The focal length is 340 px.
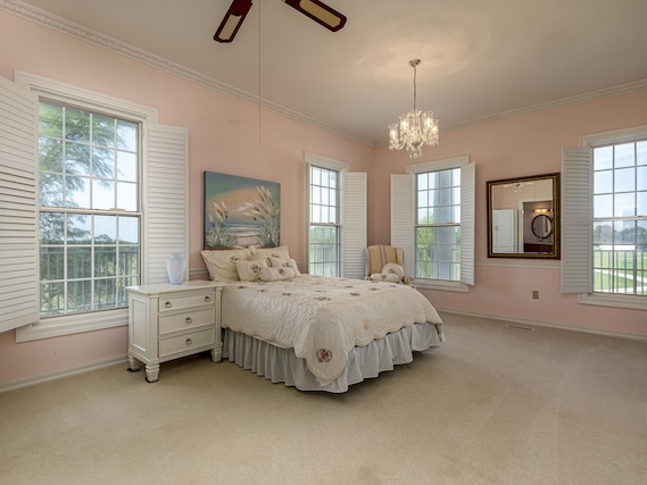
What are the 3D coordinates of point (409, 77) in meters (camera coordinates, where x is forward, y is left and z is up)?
(3.87, -0.97, 1.85)

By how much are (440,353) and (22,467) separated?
3.24 metres

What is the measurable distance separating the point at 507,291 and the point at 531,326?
559 millimetres

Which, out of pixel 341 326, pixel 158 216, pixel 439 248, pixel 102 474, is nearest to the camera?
pixel 102 474

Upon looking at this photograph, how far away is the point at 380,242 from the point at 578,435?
4.43m

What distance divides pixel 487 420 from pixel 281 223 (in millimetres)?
3302

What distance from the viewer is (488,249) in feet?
16.7

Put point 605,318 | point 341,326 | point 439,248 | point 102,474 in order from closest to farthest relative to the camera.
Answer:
1. point 102,474
2. point 341,326
3. point 605,318
4. point 439,248

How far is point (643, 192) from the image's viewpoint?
4.08 metres

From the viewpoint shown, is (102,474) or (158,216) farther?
(158,216)

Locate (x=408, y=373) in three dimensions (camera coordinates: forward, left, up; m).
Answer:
(3.03, -0.75, -1.15)

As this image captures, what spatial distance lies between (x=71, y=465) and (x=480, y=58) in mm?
4462

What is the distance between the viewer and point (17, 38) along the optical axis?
106 inches

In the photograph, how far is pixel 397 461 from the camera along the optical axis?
1.81m

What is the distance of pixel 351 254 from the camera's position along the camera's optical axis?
5.68 meters

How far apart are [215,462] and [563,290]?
4515 mm

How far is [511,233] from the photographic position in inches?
193

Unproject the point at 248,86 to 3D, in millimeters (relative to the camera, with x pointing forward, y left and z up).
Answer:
(4099, 894, 1853)

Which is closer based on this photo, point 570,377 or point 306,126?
point 570,377

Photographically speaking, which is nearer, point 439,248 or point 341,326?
point 341,326

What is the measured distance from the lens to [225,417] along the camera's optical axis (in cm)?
225

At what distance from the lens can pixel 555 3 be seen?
8.71 ft

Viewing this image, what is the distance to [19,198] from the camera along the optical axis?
2581mm
